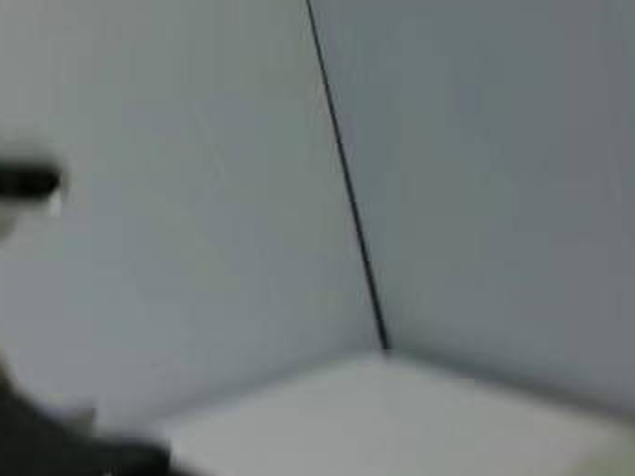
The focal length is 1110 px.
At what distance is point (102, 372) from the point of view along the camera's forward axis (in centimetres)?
91.6

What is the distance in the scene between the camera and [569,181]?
0.740m

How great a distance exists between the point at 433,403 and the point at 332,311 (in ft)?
0.609

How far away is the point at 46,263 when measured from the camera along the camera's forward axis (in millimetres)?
882

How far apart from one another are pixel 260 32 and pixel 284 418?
32.7 cm

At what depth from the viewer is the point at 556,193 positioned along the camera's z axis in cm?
75.5

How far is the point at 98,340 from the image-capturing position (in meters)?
0.911

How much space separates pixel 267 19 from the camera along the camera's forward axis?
954mm

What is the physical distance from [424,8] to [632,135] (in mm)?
213

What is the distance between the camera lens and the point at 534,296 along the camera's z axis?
81.3cm

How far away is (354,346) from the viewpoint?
102.5cm

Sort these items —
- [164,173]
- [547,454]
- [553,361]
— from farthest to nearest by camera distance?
[164,173]
[553,361]
[547,454]

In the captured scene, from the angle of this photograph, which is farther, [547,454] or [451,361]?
[451,361]

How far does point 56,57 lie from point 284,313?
0.301 metres

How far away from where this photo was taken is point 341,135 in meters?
0.993

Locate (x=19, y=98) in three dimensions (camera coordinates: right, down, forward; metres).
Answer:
(-0.233, -0.109, 0.857)

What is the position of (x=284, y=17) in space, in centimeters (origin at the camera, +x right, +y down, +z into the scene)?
(-2.9, -19.3, 96.2)

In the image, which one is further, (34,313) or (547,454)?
(34,313)

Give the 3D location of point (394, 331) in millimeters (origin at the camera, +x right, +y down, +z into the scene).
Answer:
(69, 84, 1010)

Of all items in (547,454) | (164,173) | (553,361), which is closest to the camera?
(547,454)

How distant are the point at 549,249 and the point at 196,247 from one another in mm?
308

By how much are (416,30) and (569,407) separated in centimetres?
29.7
